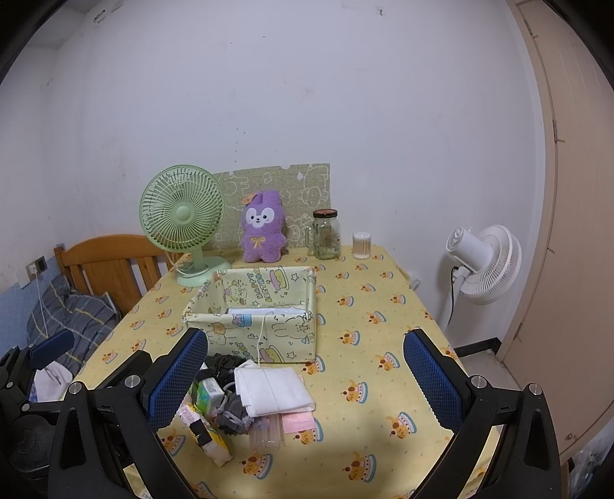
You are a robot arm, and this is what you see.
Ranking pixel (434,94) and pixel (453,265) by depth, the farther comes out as pixel (453,265).
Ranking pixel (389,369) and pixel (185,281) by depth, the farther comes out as pixel (185,281).
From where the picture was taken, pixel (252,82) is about 59 cm away.
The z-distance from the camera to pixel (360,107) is 63 cm.
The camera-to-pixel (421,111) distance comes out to 62 cm.
